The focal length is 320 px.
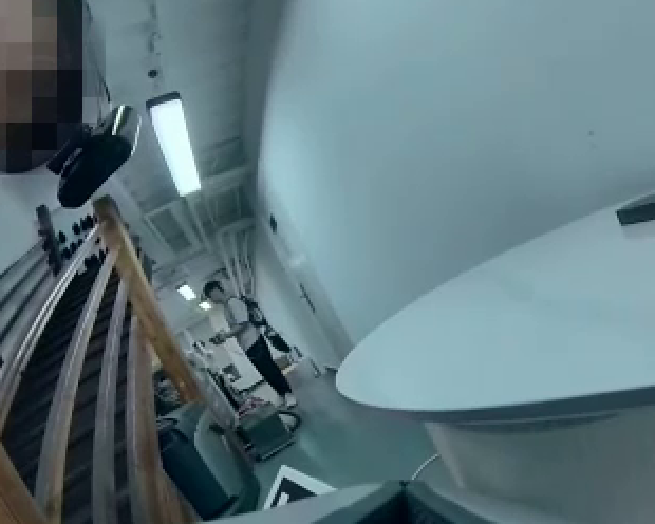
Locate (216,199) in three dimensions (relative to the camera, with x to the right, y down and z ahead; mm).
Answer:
(-1304, -741, 3854)

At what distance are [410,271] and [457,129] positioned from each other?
2.286ft

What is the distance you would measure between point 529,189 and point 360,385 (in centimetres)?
71.7

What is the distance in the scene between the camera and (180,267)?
4.698 metres

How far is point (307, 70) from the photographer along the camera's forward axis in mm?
1516

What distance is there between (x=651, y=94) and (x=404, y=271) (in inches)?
45.72

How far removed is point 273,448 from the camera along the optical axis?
7.630 ft

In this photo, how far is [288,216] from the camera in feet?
9.290

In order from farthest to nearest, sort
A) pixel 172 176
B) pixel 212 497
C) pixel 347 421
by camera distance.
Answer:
pixel 172 176 > pixel 347 421 > pixel 212 497

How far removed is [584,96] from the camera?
0.491 meters

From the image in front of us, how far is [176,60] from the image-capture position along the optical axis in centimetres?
199.5

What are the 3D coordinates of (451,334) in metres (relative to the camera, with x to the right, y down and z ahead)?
(0.102, 0.060, 0.247)

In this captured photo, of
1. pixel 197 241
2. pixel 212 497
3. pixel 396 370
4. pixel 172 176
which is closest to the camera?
pixel 396 370

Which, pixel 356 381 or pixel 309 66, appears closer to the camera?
pixel 356 381

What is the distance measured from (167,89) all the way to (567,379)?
2761 mm

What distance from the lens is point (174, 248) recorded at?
446.6 centimetres

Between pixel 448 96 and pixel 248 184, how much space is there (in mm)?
3119

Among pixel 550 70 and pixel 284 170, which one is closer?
pixel 550 70

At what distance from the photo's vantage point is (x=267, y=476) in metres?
1.996

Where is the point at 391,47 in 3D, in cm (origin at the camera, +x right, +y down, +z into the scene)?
(17.3, -69.7, 95.5)

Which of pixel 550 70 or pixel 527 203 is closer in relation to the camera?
pixel 550 70

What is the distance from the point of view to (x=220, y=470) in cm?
159.0

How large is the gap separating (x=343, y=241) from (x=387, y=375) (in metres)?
1.764
